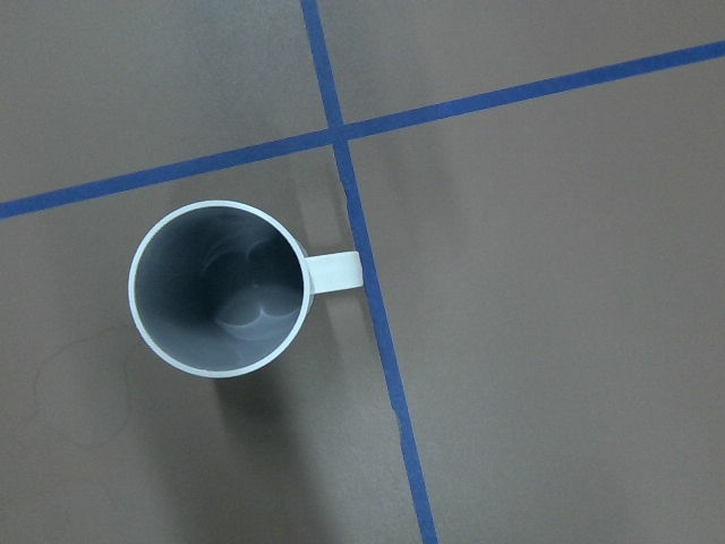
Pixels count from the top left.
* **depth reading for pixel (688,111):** 34.3 centimetres.
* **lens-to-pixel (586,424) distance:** 34.5 centimetres.
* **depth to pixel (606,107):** 34.2 centimetres.
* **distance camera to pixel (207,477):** 34.1 centimetres.
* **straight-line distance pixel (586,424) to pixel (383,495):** 14.1 centimetres.
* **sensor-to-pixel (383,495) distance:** 34.3 centimetres.
